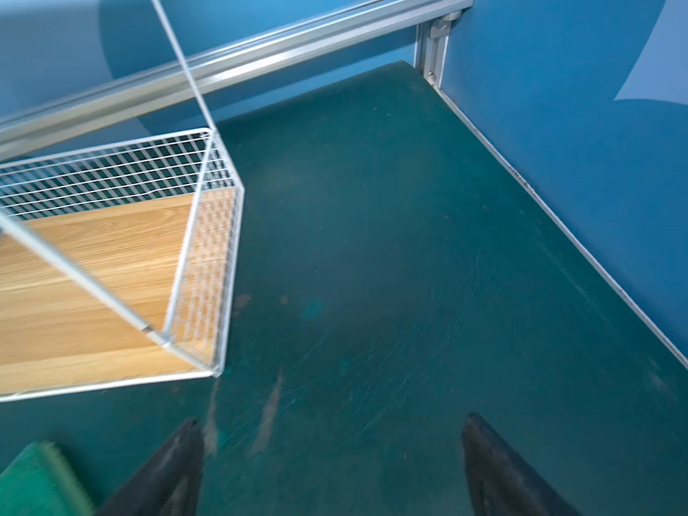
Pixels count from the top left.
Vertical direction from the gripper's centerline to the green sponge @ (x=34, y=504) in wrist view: down
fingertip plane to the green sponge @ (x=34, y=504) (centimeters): 6
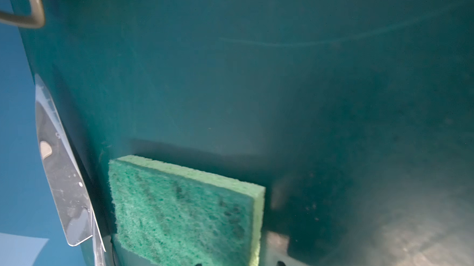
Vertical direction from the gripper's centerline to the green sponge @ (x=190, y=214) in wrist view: up
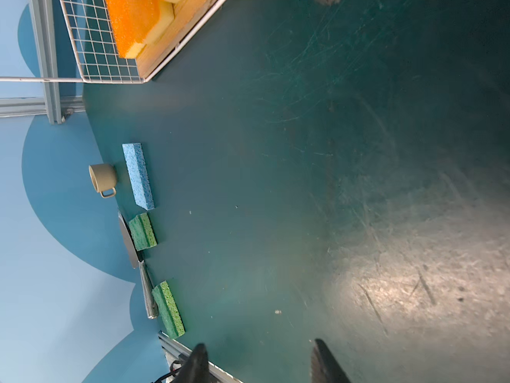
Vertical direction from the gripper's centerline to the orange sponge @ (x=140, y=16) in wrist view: up
